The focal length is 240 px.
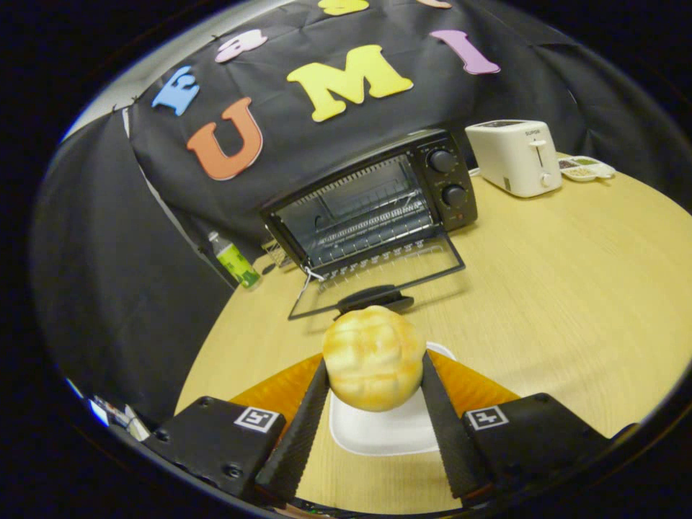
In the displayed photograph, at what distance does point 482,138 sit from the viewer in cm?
34.2

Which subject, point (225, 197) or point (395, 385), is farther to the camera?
point (225, 197)

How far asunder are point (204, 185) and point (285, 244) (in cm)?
64.3

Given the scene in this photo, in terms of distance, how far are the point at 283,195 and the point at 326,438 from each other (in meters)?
0.38

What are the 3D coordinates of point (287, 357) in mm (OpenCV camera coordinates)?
(-89, 162, 310)

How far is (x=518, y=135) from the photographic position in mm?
254

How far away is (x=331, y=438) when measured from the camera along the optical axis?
0.17m

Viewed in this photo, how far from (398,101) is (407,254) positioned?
58.7 cm

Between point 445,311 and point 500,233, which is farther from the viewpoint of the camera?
point 500,233

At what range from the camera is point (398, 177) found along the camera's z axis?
0.52 m

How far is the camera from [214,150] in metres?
0.70

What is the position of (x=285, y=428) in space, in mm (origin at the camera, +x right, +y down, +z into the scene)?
(-26, 71, 63)

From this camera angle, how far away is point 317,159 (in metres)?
0.69

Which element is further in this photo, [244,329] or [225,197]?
[225,197]

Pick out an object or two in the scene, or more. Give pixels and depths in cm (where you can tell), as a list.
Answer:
- white plate (384, 432): 14.9 cm
- light wooden table (558, 288): 17.8 cm
- green bottle (233, 261): 57.1 cm
- white toaster (517, 157): 28.4 cm
- small dish (585, 169)
- round bread bun (373, 358): 11.8 cm

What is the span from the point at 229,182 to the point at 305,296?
0.63m

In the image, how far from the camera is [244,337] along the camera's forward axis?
0.42 metres

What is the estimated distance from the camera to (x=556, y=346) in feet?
0.44
